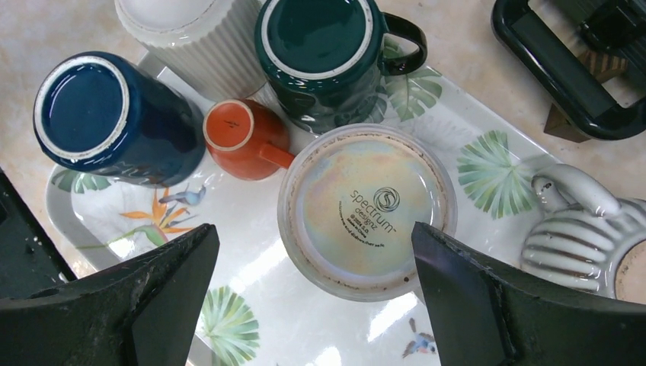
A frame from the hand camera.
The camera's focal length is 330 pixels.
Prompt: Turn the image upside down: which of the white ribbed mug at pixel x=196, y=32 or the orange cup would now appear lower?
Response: the white ribbed mug

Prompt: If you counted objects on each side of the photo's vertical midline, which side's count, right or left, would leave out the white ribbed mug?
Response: right

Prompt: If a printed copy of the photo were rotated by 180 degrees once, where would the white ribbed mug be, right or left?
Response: right

